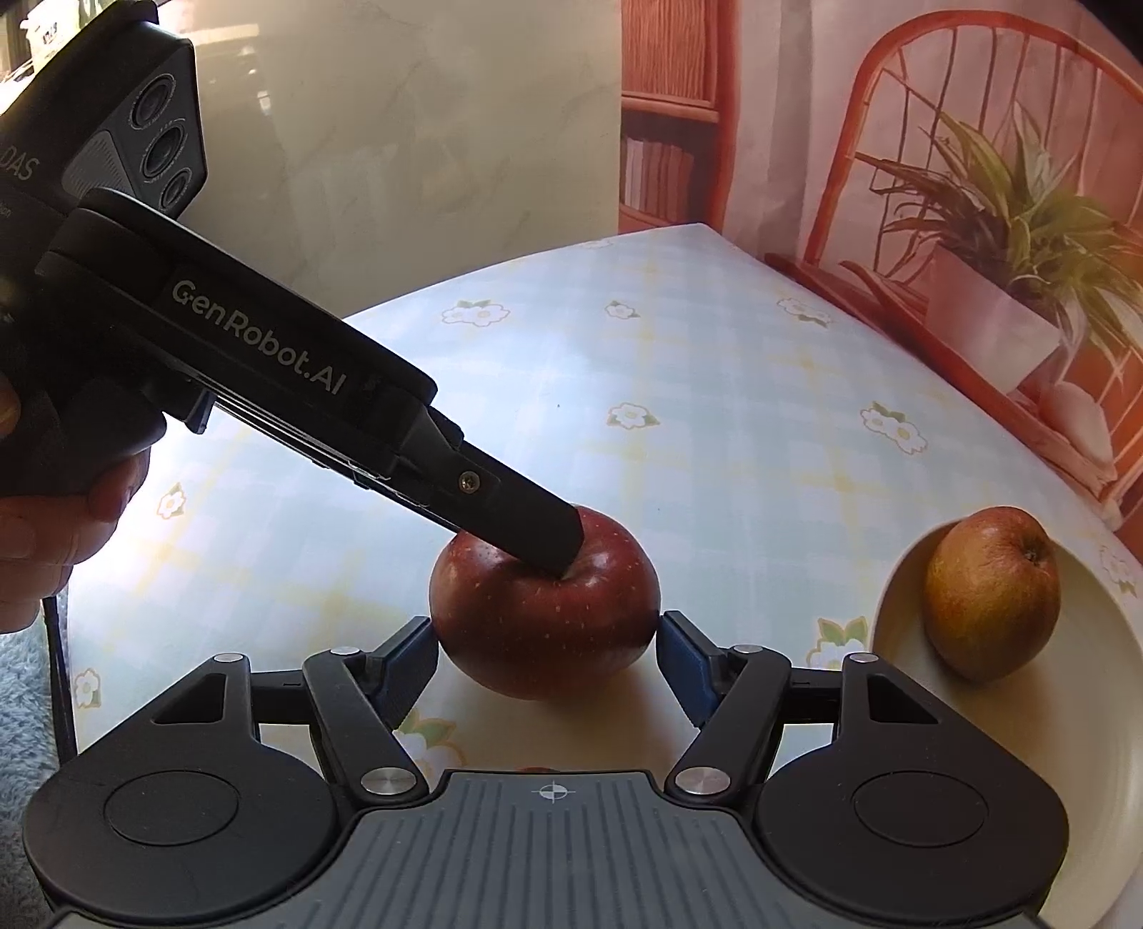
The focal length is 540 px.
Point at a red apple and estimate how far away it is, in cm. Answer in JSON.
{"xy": [529, 633], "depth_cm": 11.7}
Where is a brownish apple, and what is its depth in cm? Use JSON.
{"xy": [990, 598], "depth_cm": 13.7}
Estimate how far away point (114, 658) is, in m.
0.177
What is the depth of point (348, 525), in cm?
22.8
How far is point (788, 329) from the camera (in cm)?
33.9
